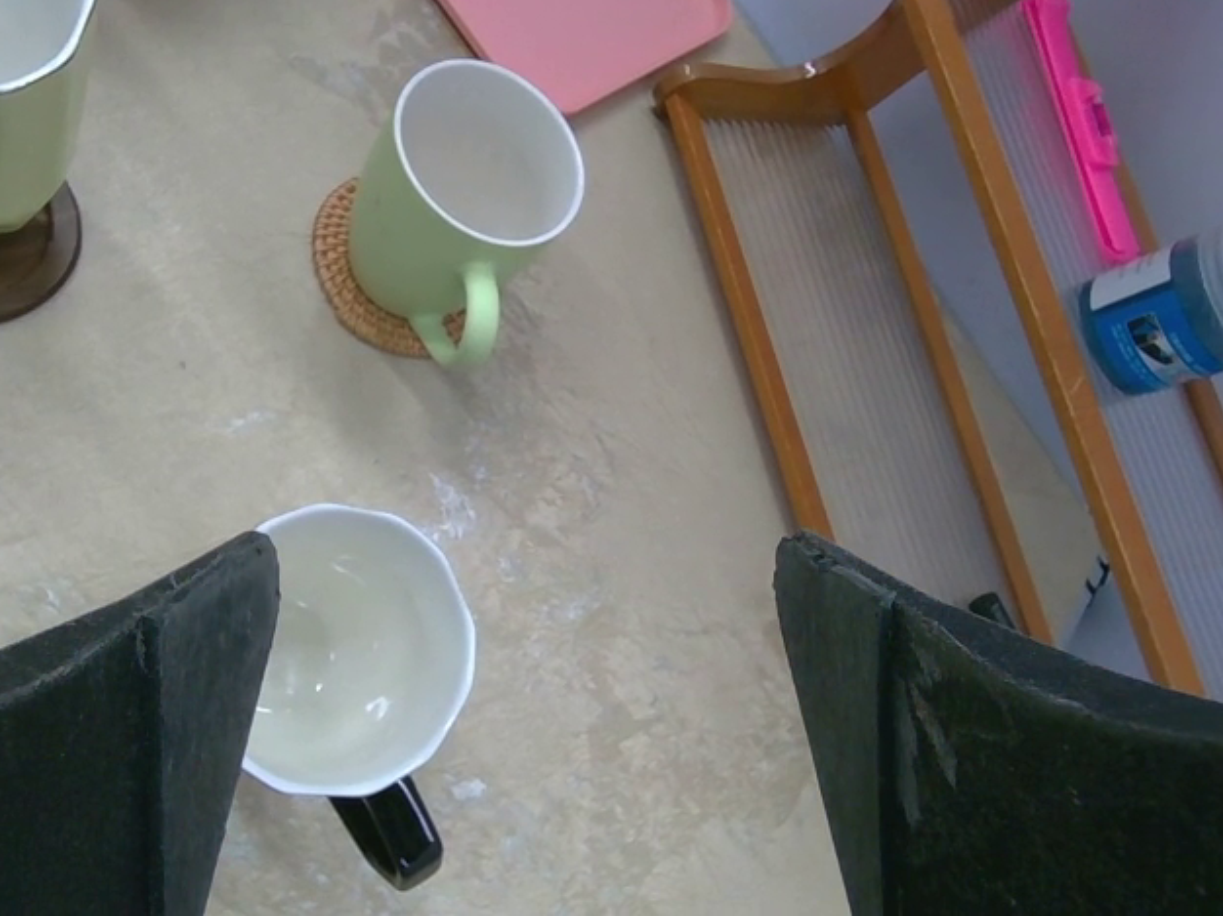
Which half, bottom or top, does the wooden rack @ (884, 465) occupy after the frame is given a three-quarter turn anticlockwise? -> bottom
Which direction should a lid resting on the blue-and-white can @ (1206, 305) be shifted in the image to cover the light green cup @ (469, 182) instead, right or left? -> left
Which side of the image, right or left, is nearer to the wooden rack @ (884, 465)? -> right
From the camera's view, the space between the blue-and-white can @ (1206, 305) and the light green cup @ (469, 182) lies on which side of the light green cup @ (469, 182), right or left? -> right
